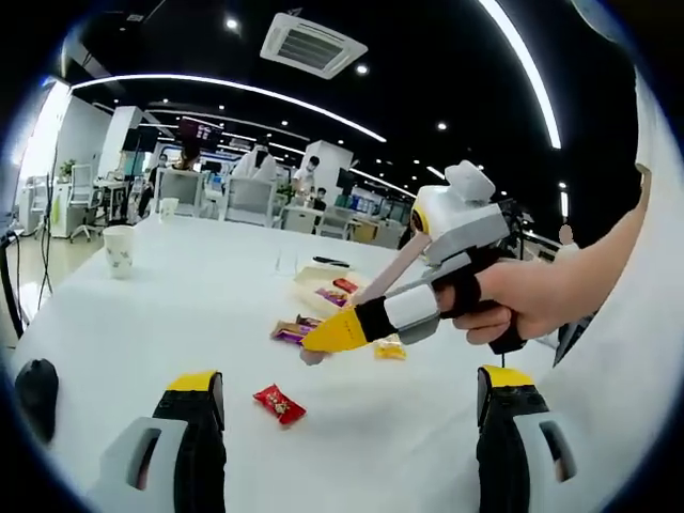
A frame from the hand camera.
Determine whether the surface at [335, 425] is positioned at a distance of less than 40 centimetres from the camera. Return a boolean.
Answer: True
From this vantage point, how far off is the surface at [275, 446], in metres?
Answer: 0.138 metres
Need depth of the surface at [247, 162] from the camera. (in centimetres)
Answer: 200.3 centimetres
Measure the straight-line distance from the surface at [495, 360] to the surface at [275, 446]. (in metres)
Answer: 0.432 metres
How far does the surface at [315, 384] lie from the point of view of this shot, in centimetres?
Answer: 23.0 centimetres
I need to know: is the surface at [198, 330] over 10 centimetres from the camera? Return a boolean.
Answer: True
